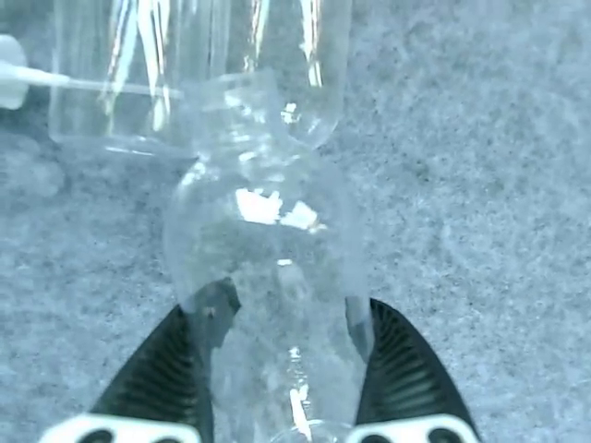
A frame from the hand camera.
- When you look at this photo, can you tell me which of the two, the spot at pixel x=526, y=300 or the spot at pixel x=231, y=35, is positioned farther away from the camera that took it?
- the spot at pixel x=526, y=300
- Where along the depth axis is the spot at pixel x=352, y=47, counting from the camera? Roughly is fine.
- ~151 mm
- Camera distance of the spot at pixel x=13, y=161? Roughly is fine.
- ~151 mm
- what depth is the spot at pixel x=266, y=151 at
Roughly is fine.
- ~142 mm
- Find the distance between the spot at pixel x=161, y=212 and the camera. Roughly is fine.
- ~156 mm
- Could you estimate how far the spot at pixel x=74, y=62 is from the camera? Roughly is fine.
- ~146 mm
